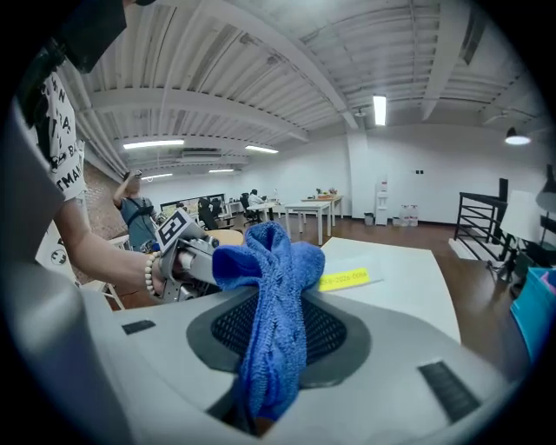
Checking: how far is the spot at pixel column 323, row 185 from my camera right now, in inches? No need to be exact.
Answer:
160
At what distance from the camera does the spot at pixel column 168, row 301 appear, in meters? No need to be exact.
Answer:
0.14
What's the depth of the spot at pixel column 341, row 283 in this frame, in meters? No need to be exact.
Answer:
0.42
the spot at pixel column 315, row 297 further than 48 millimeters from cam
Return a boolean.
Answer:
true
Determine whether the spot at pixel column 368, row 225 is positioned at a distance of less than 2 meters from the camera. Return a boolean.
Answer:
false
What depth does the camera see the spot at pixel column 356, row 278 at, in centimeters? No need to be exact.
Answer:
43
